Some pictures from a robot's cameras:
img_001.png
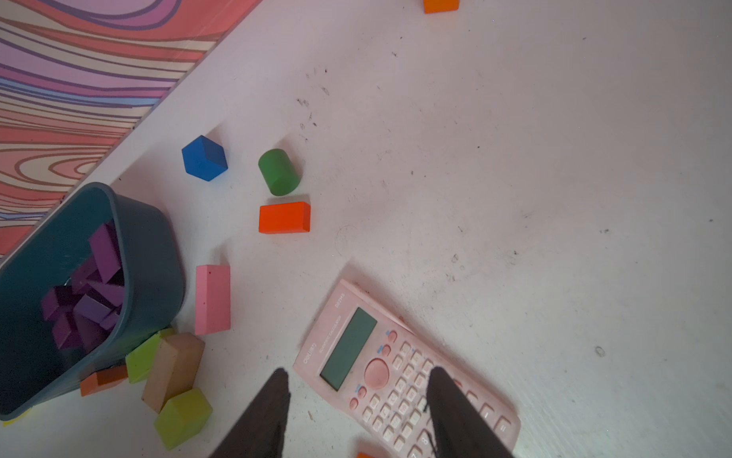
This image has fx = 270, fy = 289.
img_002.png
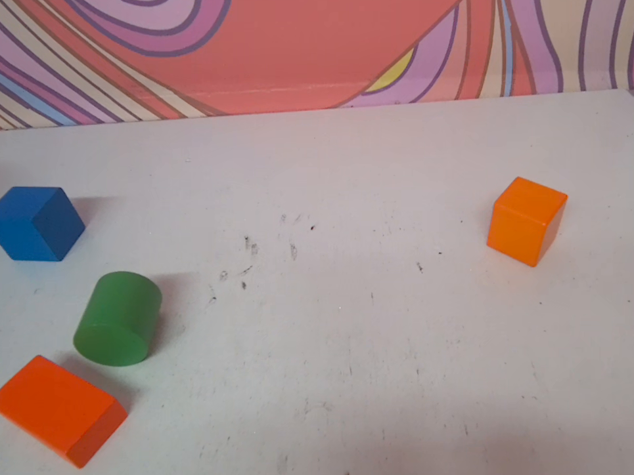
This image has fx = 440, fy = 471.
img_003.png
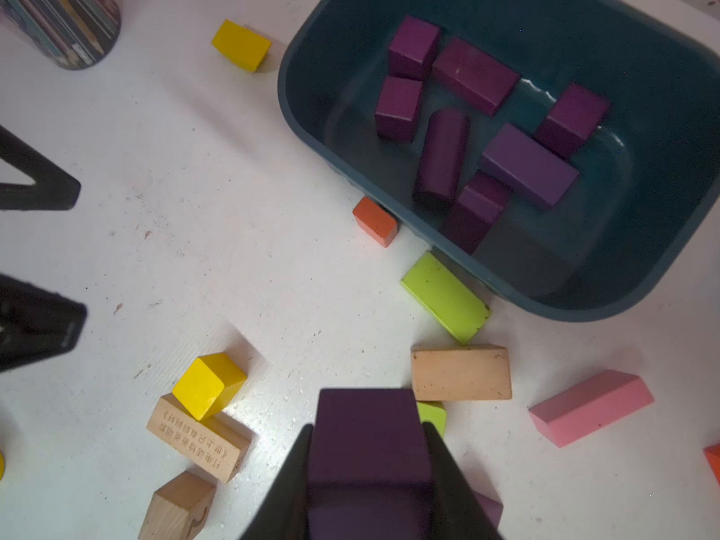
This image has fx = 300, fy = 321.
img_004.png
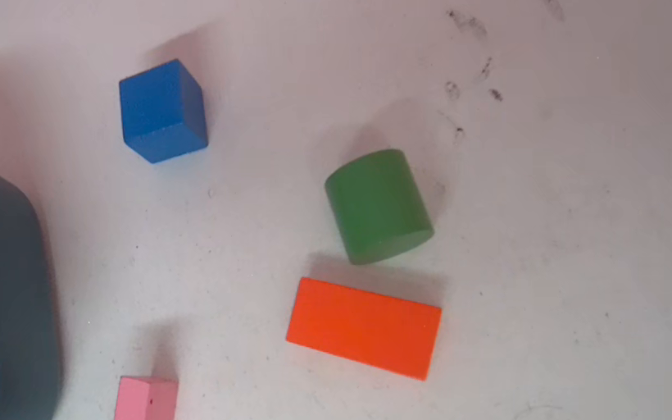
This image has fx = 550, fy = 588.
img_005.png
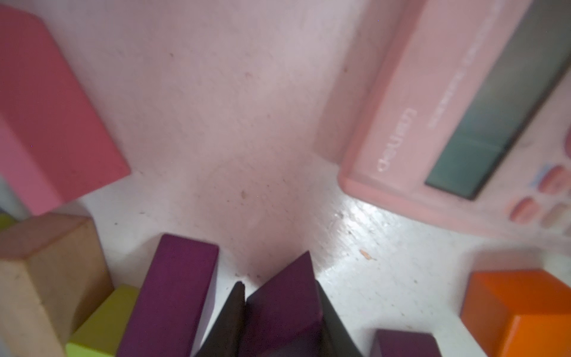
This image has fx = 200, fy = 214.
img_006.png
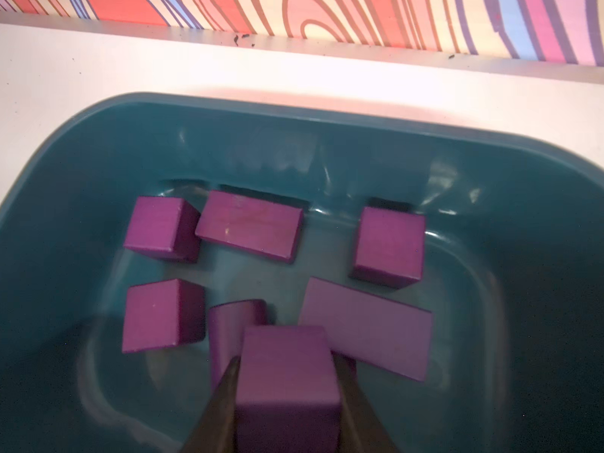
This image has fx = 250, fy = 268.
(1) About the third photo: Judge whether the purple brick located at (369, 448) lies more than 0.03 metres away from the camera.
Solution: yes
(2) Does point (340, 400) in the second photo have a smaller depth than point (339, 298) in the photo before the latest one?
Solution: no
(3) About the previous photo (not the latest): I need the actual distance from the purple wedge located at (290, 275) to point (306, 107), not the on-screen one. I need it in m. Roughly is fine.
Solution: 0.07 metres
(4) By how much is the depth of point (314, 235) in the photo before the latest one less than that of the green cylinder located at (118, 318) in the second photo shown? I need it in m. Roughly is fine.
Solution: 0.11 metres
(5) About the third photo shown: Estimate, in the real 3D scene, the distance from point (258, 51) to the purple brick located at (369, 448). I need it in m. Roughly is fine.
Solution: 0.29 metres
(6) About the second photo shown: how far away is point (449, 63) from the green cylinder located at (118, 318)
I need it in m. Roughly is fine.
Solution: 0.33 metres
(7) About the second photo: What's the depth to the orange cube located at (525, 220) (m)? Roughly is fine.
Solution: 0.22 metres
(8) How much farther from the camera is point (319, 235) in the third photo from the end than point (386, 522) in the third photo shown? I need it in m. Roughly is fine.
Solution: 0.17 metres
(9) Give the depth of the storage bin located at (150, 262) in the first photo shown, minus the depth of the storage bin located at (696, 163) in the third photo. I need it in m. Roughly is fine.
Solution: 0.10 metres
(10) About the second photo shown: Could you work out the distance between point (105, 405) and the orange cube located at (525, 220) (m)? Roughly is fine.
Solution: 0.21 metres
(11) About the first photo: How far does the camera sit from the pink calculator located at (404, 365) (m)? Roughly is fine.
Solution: 0.20 metres
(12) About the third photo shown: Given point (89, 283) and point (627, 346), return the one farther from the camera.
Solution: point (89, 283)
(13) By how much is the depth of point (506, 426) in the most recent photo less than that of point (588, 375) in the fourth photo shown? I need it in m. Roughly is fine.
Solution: 0.10 metres
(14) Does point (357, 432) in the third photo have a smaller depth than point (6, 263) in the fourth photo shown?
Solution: yes
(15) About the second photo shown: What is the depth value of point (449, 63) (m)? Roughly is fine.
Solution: 0.39 metres
